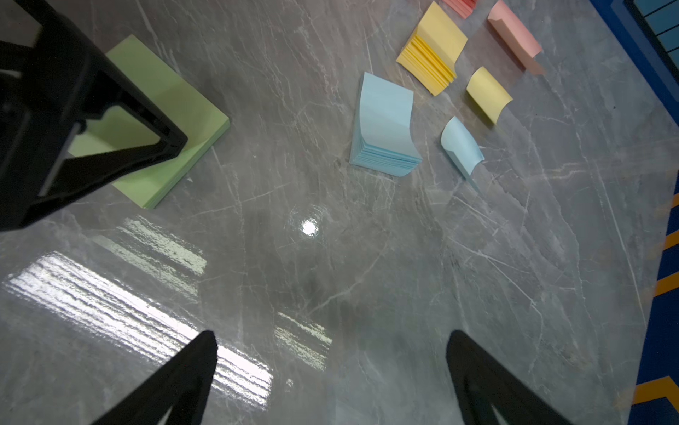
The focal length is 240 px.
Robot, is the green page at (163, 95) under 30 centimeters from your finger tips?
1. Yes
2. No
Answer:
1. Yes
